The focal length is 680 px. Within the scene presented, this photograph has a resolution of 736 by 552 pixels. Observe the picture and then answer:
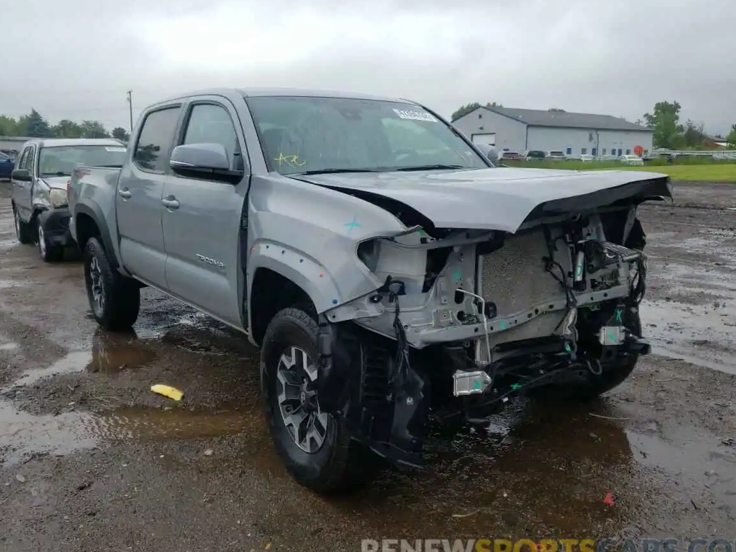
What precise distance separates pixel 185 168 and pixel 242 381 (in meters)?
1.80

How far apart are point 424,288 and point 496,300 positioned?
0.47 meters

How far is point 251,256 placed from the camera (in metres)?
3.75

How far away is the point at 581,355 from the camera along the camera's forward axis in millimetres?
3859

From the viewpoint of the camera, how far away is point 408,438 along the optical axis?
3008mm

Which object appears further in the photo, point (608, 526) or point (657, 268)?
point (657, 268)

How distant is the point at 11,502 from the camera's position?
3.46 meters

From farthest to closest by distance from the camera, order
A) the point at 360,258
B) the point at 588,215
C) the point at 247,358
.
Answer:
the point at 247,358 > the point at 588,215 > the point at 360,258

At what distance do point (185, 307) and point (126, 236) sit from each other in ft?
6.99

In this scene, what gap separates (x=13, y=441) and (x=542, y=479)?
316 centimetres

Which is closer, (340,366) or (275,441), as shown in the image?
(340,366)

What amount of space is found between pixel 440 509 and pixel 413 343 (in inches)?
37.9

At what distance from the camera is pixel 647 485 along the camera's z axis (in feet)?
11.6

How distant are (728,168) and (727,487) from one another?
37.8m

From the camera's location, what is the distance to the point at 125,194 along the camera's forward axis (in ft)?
18.2

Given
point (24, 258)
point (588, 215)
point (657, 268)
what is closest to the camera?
point (588, 215)

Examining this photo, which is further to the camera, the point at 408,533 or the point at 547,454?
the point at 547,454

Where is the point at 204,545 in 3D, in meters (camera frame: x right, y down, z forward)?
(-0.74, 1.22, 3.07)

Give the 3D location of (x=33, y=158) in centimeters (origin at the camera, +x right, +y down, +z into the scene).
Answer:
(-566, -200, 1155)

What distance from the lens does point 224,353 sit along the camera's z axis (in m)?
5.89

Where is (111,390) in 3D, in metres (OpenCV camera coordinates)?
(-1.90, 0.85, 5.04)

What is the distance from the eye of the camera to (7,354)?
5936 mm

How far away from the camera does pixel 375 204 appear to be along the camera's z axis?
312 centimetres
